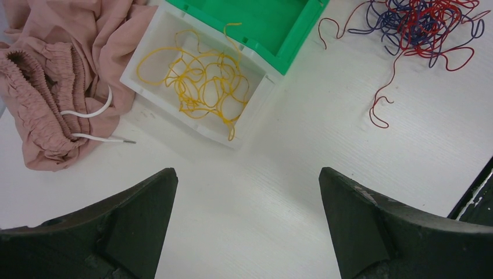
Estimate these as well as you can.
Left/right direction to push the white bin near (171, 21) to the pink fabric garment near (76, 37): left.
The translation of the white drawstring near (103, 108) that puts it where the white bin near (171, 21) is, in camera coordinates, is 111 millimeters right, 113 millimeters up and 33 millimeters back.
